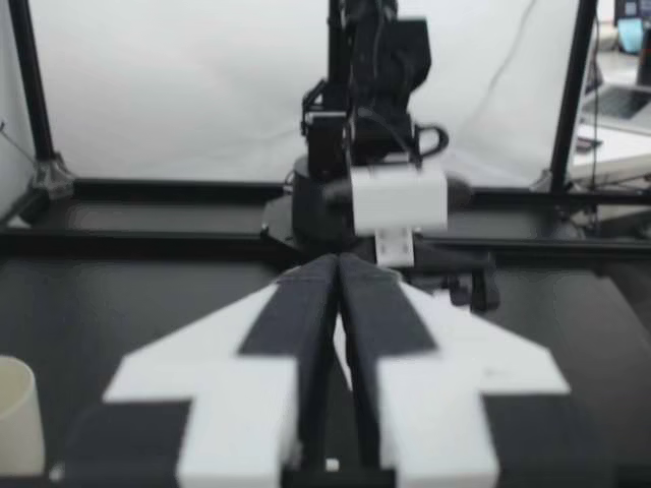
distance camera the spot at 20,308
641 millimetres.
which of the spot at 616,352 and the spot at 252,184 does the camera see from farther away
The spot at 252,184.
From this vantage point, how far off is the spot at 178,115?
908 millimetres.
Is the spot at 185,337 set back farther from the camera than the spot at 63,157? Yes or no?
No.
How much distance separates the camera from the spot at 290,78?
888 millimetres.
Kindly provide the distance between the spot at 185,337 and the spot at 63,157.
949 millimetres.
